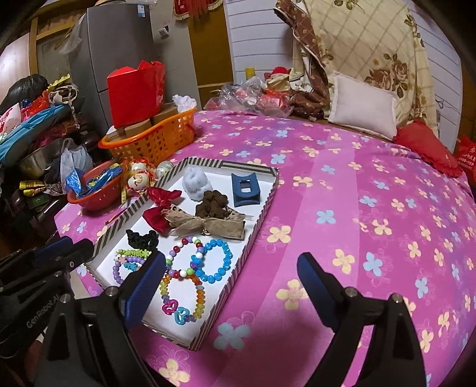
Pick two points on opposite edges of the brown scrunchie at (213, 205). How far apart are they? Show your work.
Real span ≈ 4.8 cm
Opposite edges: (200, 203), (227, 205)
Apparent span = √((227 − 200)² + (205 − 203)²) = 27 px
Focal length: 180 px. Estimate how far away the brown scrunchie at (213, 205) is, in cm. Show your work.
Distance = focal length × real span / apparent span = 180 × 4.8 / 27 = 32.0 cm
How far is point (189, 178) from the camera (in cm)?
32.8
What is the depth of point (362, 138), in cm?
51.5
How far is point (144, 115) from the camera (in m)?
0.425
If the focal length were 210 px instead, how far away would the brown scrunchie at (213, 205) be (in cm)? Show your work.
Distance = focal length × real span / apparent span = 210 × 4.8 / 27 = 37.3 cm
